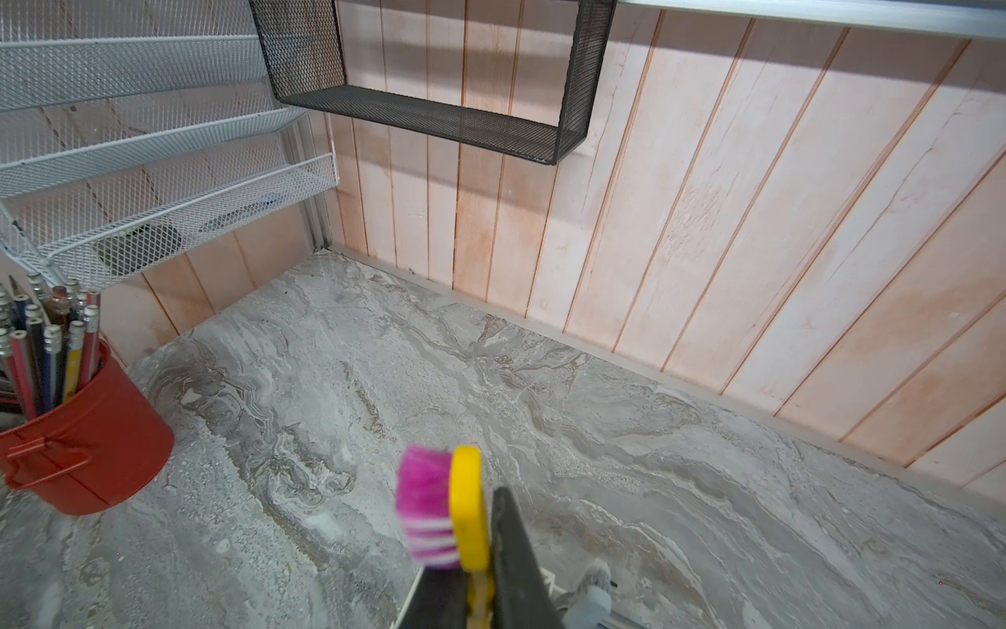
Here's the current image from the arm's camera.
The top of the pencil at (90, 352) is 168 mm above the counter.
